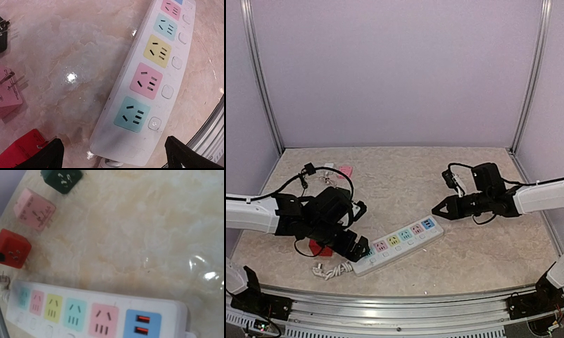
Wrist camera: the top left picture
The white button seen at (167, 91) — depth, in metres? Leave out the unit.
0.141
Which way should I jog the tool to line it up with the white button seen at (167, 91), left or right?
right
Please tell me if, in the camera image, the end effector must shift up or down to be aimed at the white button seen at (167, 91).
up
